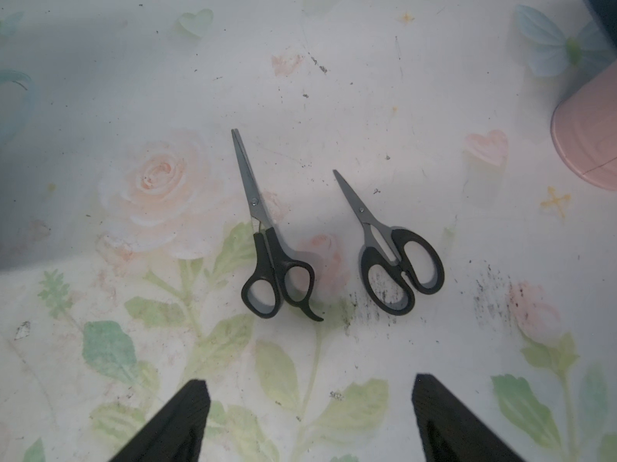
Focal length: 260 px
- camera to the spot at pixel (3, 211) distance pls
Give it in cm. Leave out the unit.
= 20.7
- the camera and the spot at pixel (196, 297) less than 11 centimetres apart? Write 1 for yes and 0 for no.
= 0
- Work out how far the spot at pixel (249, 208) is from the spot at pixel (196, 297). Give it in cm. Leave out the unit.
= 7.5
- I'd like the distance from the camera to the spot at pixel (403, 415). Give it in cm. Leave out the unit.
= 17.3
